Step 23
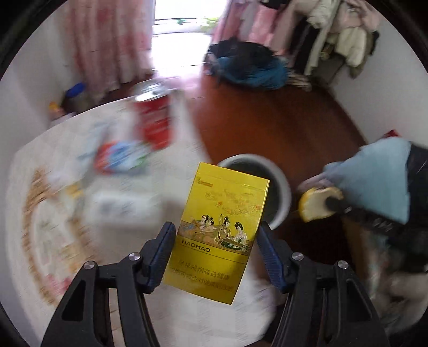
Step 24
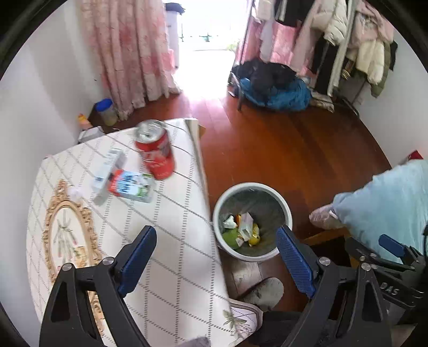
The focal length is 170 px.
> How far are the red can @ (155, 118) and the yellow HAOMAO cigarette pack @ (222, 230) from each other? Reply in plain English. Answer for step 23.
The real-world distance between the red can @ (155, 118) and the yellow HAOMAO cigarette pack @ (222, 230) is approximately 18.6cm.
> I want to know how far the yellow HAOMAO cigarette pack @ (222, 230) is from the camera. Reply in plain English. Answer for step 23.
The distance between the lens and the yellow HAOMAO cigarette pack @ (222, 230) is 10.8cm.
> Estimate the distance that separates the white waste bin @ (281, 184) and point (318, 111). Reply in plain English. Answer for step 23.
A straight line from the white waste bin @ (281, 184) to point (318, 111) would be 120.3cm long.
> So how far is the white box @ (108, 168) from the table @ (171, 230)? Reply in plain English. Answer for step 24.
The vector from the white box @ (108, 168) to the table @ (171, 230) has a length of 17.8cm.
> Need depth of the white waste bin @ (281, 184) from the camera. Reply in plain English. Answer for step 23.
Measured from the camera, the white waste bin @ (281, 184) is 47.7cm away.
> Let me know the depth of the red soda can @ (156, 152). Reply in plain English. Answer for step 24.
The z-distance from the camera to the red soda can @ (156, 152) is 24.3cm.
